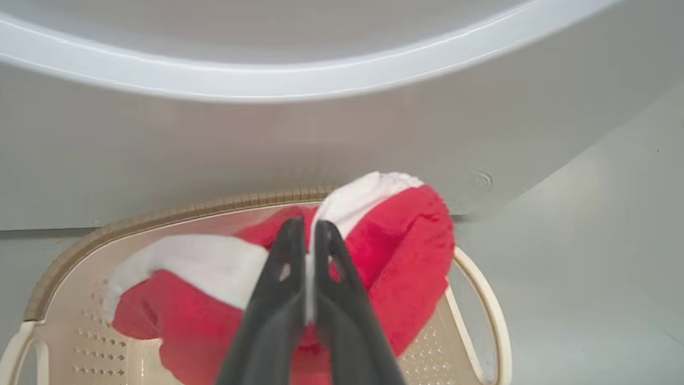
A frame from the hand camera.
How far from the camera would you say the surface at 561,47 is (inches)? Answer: 9.1 in
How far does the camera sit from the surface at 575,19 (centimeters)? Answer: 22.2 cm
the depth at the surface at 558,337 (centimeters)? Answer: 45.3 cm
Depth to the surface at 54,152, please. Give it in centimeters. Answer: 24.0 cm
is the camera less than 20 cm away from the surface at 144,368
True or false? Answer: false
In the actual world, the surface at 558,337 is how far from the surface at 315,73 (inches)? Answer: 16.6 in
